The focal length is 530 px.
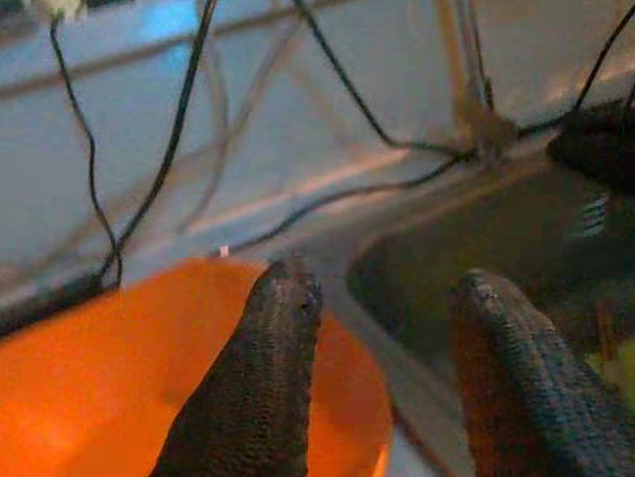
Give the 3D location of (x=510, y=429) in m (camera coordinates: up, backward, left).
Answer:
(-0.025, -0.067, -0.025)

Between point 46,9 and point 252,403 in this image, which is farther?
point 46,9

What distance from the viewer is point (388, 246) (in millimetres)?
456

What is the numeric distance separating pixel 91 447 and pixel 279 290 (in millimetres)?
236

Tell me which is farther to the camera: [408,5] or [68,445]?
[408,5]

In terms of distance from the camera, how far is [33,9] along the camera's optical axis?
0.400 meters

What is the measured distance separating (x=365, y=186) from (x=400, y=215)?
0.247 ft

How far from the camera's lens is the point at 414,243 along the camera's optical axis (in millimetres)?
467

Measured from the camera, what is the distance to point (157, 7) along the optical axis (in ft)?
1.455

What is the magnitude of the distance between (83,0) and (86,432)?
0.387m

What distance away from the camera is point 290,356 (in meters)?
0.072

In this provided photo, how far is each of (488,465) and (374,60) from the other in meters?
0.504

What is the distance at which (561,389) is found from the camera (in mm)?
63

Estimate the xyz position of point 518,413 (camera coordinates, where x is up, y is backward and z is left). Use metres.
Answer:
(-0.023, -0.065, -0.026)

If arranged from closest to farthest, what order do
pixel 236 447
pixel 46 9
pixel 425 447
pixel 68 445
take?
1. pixel 236 447
2. pixel 425 447
3. pixel 68 445
4. pixel 46 9

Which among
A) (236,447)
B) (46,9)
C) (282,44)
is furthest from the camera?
(282,44)

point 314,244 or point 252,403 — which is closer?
point 252,403

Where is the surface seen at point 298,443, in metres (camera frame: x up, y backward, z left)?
(-0.026, -0.065, 0.002)

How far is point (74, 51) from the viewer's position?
0.433 m

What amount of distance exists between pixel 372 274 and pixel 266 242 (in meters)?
0.121

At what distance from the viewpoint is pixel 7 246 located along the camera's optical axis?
0.461 metres

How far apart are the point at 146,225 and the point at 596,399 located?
1.576 ft

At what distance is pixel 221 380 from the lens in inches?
2.69
